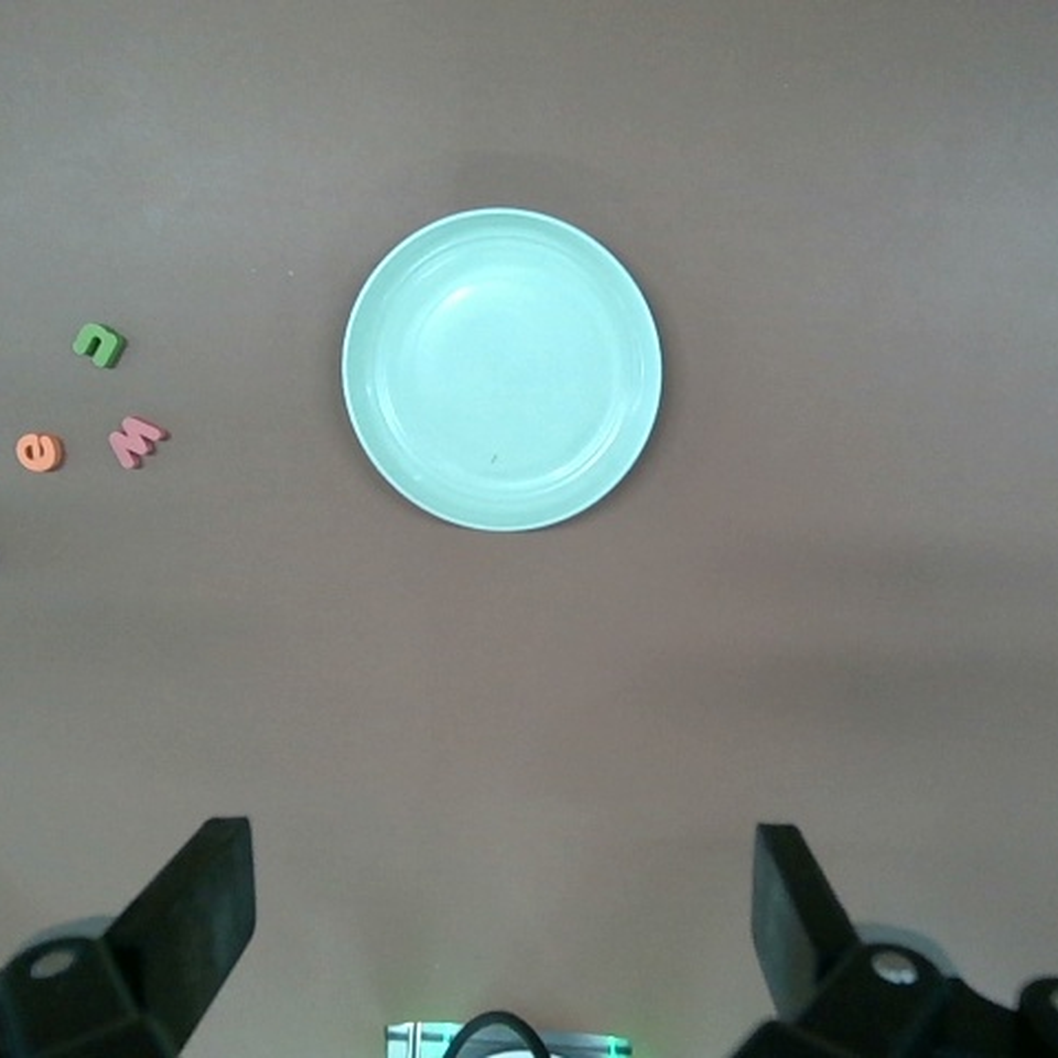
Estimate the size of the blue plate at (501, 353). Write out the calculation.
True size ≈ 19.8 cm
Opposite edges: (501, 210), (501, 530)
Size in pixels = 530 - 210 = 320 px
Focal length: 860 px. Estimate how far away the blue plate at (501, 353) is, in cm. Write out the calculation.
Distance = focal length · true size / size in pixels = 860 · 19.8 / 320 = 53.2 cm
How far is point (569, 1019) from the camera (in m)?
0.668
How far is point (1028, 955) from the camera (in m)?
0.650
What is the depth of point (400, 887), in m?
0.643
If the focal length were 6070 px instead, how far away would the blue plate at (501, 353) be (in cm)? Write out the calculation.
Distance = focal length · true size / size in pixels = 6070 · 19.8 / 320 = 375.6 cm
